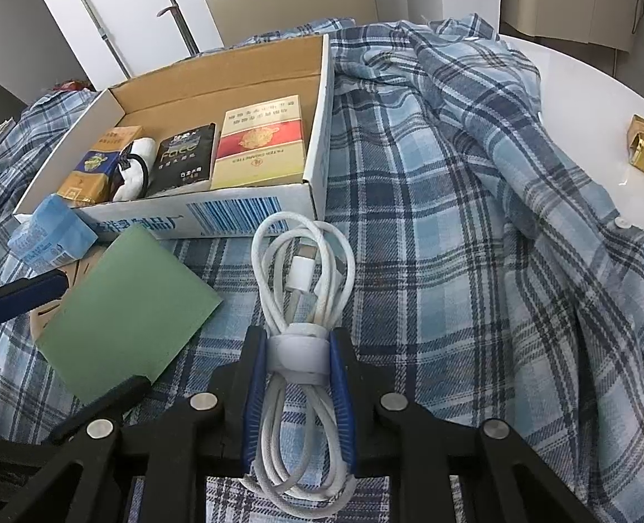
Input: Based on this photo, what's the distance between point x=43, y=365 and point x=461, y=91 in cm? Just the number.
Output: 31.8
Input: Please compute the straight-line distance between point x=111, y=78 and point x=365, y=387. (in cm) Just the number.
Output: 197.6
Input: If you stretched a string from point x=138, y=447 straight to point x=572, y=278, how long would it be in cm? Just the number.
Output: 14.8
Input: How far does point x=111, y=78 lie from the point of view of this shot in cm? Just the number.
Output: 137.2
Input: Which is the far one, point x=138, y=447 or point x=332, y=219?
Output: point x=332, y=219
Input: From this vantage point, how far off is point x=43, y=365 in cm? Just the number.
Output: 16.1
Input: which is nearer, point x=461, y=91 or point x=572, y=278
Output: point x=572, y=278
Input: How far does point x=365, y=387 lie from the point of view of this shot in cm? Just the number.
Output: 8.9
